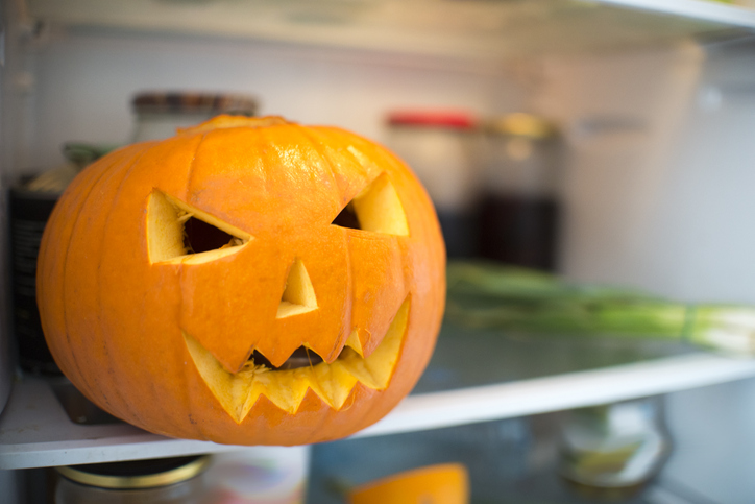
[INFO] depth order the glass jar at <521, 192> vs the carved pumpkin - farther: glass jar
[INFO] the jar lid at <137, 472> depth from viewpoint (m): 0.41
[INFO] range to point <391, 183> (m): 0.38
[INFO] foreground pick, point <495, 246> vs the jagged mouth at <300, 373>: jagged mouth at <300, 373>
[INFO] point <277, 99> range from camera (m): 0.66
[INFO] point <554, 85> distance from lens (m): 0.77
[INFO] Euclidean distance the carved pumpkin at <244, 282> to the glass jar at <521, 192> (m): 0.45
